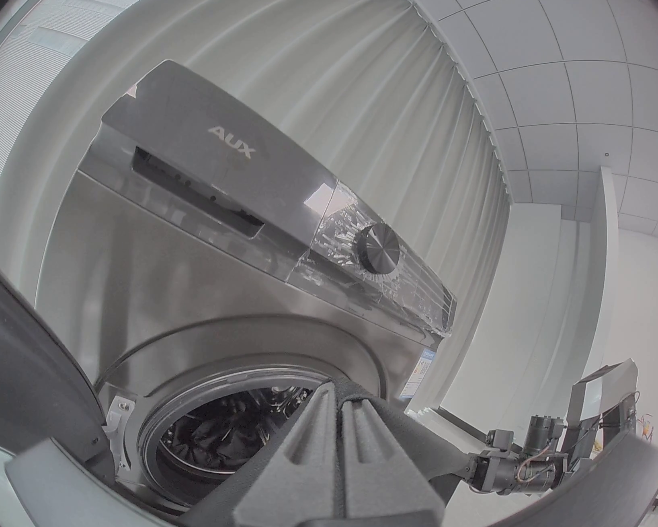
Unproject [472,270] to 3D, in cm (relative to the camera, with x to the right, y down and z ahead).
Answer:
(125.7, 4.7, 161.0)

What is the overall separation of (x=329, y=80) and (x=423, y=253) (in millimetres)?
1000

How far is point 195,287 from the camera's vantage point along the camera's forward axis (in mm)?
153

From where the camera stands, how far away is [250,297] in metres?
0.18

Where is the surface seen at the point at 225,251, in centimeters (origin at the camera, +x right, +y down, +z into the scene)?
(-8.5, -1.1, 16.2)

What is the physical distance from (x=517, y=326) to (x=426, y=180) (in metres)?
1.86

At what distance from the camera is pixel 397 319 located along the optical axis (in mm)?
287

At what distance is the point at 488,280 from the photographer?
6.296ft

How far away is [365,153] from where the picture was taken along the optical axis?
0.84m

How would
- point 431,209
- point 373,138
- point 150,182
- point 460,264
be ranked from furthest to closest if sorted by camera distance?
1. point 460,264
2. point 431,209
3. point 373,138
4. point 150,182

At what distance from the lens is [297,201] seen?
0.604ft

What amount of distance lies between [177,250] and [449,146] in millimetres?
1589

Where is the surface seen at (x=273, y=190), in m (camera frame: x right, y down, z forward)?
(-0.048, -0.062, 0.170)

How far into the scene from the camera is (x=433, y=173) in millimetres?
1104

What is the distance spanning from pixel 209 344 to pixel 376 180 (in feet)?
2.98

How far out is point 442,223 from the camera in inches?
48.15

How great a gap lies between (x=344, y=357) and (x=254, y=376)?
0.399ft

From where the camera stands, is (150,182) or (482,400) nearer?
(150,182)

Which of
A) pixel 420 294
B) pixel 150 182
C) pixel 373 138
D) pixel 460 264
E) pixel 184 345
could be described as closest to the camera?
pixel 150 182

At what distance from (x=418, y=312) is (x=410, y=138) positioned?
1.04 m

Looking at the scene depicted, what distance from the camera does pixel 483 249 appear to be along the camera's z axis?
67.39 inches

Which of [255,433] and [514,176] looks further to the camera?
[514,176]
